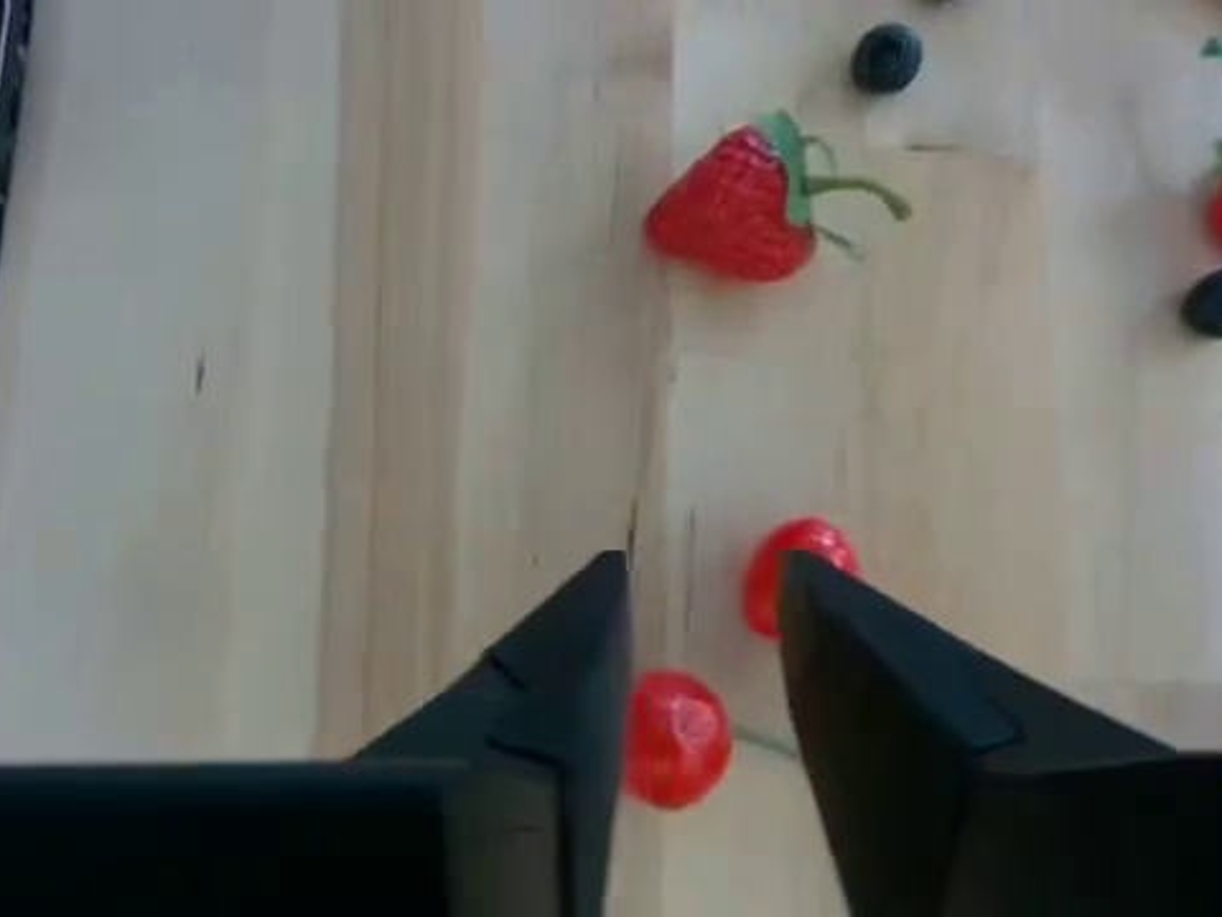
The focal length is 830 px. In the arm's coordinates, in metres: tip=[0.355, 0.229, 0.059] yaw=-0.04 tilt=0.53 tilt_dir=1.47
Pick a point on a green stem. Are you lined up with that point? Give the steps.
Green stem: at (1215, 49)
Going straight down, the gripper lands at: (679, 594)
Offset right in the image ≈ 0.136 m
Offset up in the image ≈ 0.135 m
Image right, in the arm's axes = (cos(yaw), sin(yaw)) = (cos(-0.04), sin(-0.04)) = (0.999, -0.040)
Image up, in the arm's axes = (-sin(yaw), cos(yaw)) = (0.040, 0.999)
Move = offset right · image right + offset up · image up = 0.136 · (0.999, -0.040) + 0.135 · (0.040, 0.999) = (0.141, 0.129) m
New position = tip + move = (0.355, 0.229) + (0.141, 0.129) = (0.496, 0.358) m
Distance to move = √(0.141² + 0.129²) = 0.191 m
Lined up (within 0.02 m)? 0.191 ≥ 0.02, so no
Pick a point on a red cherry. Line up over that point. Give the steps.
Red cherry: at (678, 739)
Going straight down, the gripper lands at: (679, 594)
Offset right in the image ≈ -0.002 m
Offset up in the image ≈ -0.026 m
Image right, in the arm's axes = (cos(yaw), sin(yaw)) = (cos(-0.04), sin(-0.04)) = (0.999, -0.040)
Image up, in the arm's axes = (-sin(yaw), cos(yaw)) = (0.040, 0.999)
Move = offset right · image right + offset up · image up = -0.002 · (0.999, -0.040) + (-0.026) · (0.040, 0.999) = (-0.003, -0.026) m
New position = tip + move = (0.355, 0.229) + (-0.003, -0.026) = (0.352, 0.203) m
Distance to move = √((-0.003)² + (-0.026)²) = 0.026 m
Lined up to begin with (within 0.02 m)? 0.026 ≥ 0.02, so no
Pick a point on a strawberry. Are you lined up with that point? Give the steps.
Strawberry: at (729, 220)
Going straight down, the gripper lands at: (679, 594)
Offset right in the image ≈ 0.008 m
Offset up in the image ≈ 0.072 m
Image right, in the arm's axes = (cos(yaw), sin(yaw)) = (cos(-0.04), sin(-0.04)) = (0.999, -0.040)
Image up, in the arm's axes = (-sin(yaw), cos(yaw)) = (0.040, 0.999)
Move = offset right · image right + offset up · image up = 0.008 · (0.999, -0.040) + 0.072 · (0.040, 0.999) = (0.011, 0.072) m
New position = tip + move = (0.355, 0.229) + (0.011, 0.072) = (0.366, 0.301) m
Distance to move = √(0.011² + 0.072²) = 0.073 m
Lined up (within 0.02 m)? 0.073 ≥ 0.02, so no
